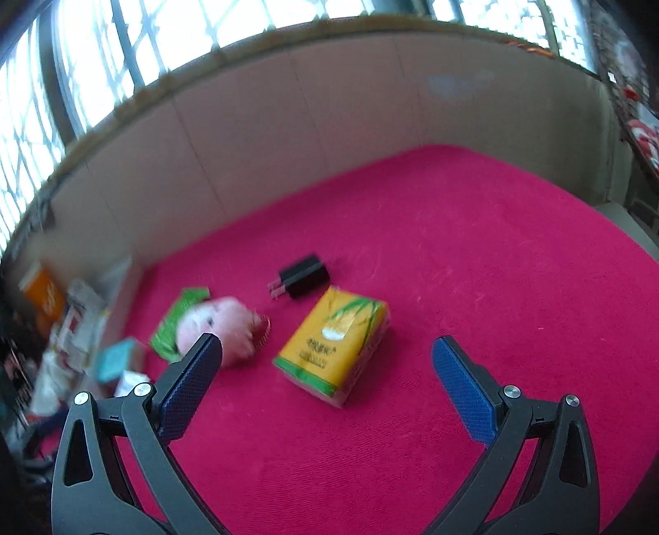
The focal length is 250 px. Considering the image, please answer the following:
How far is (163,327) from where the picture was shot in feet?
0.797

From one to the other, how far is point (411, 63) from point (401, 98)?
0.084 m

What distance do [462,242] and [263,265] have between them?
22.0 centimetres

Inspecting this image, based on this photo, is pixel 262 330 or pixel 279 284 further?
pixel 279 284

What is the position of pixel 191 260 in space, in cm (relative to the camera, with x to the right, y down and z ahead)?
(-21.3, -1.3, 36.1)

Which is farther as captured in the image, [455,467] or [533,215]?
[533,215]

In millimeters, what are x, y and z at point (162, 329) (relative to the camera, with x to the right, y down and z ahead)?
(-187, 69, 241)

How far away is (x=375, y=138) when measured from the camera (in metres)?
0.418

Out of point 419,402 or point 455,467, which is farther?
point 419,402

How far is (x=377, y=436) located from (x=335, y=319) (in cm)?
8.2

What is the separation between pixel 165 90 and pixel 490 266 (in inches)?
20.42

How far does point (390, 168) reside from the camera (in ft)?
1.293

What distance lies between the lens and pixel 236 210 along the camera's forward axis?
41.7 cm

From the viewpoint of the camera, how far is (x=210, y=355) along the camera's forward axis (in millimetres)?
99

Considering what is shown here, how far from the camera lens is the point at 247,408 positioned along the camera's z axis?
16.4 cm

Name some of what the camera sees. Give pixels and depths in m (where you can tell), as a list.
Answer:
- pink plush (218, 329)
- yellow tissue pack (334, 350): 0.151 m

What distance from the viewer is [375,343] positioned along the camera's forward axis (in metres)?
0.167

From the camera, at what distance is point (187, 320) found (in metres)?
0.194
